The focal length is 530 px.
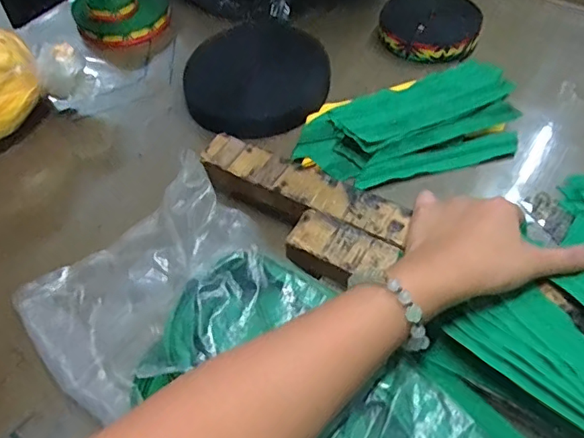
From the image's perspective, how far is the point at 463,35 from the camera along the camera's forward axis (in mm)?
606

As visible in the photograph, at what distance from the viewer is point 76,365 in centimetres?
37.4

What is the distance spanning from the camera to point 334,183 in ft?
1.432

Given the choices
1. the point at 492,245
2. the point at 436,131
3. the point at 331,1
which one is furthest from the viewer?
the point at 331,1

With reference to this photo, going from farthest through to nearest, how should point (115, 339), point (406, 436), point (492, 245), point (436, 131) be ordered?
1. point (436, 131)
2. point (115, 339)
3. point (492, 245)
4. point (406, 436)

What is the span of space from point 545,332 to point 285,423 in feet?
0.619

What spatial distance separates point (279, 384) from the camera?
0.265 meters

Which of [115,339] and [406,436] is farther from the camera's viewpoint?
[115,339]

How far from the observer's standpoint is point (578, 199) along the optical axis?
0.465m

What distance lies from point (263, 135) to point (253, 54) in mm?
98

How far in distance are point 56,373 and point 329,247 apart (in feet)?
0.689

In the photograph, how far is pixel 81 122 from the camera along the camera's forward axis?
1.860ft

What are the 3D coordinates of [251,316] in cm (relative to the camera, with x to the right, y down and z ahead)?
(-2.6, 6.3, 34.0)

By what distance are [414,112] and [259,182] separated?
0.170m

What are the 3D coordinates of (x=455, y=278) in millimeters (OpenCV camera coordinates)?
(100, 36, 321)

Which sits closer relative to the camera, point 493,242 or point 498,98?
point 493,242

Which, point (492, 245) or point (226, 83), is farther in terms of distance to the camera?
point (226, 83)

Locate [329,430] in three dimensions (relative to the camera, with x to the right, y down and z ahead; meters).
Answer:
(0.022, 0.122, 0.306)

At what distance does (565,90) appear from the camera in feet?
1.904

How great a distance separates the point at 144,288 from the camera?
39.0 cm

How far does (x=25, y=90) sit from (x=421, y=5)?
0.430 meters

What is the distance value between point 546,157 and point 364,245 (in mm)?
244

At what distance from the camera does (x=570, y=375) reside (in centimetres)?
32.3
